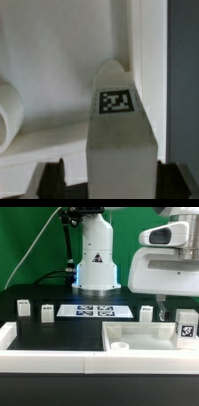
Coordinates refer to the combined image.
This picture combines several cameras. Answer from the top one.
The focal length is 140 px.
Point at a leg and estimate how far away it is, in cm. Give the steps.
Pixel: (120, 142)
Edges: (89, 129), (151, 129)
Span in the image = 151 - 89 = 62 px
Real span: about 3.1 cm
Depth = focal length * real span / span in the image = 140 * 3.1 / 62 = 7.0 cm
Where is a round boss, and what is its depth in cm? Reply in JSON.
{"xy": [7, 115], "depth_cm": 13.0}
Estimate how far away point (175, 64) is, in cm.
14.6
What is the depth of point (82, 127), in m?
0.150
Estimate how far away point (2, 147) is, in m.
0.134
